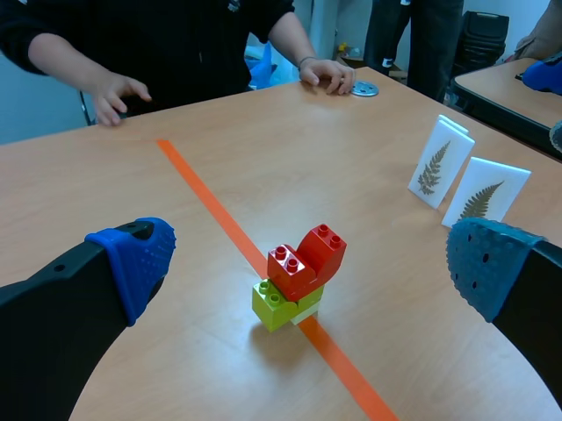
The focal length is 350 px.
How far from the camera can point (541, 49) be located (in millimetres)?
1081

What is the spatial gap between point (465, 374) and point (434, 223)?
0.204 metres

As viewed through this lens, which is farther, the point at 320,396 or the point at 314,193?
the point at 314,193

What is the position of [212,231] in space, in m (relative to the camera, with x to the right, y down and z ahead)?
(-0.086, 0.017, 0.417)

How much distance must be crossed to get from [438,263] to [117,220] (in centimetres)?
39.0

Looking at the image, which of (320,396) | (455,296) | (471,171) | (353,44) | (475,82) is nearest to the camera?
(320,396)

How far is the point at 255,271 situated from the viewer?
38.2 cm

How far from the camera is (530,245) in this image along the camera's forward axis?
0.079 meters

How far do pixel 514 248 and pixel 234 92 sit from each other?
0.834 meters

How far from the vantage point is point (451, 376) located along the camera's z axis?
0.319m

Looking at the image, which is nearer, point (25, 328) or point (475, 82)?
point (25, 328)

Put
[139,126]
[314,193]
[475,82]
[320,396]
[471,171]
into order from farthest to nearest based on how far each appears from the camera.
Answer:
[475,82] → [139,126] → [314,193] → [471,171] → [320,396]

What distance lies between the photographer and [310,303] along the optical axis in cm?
32.9

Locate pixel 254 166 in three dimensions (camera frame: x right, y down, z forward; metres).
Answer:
(-0.044, -0.075, 0.508)

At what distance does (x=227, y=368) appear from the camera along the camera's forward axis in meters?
0.308

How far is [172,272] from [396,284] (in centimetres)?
24.7

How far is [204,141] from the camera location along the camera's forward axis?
1.777 ft

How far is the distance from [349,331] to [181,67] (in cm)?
63.2

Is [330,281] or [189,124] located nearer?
[330,281]

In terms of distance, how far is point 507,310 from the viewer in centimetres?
8.7

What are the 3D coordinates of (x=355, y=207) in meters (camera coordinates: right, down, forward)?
(0.096, -0.013, 0.466)

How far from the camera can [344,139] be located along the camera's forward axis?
0.583 m

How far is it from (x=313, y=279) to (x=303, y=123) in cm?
37.7
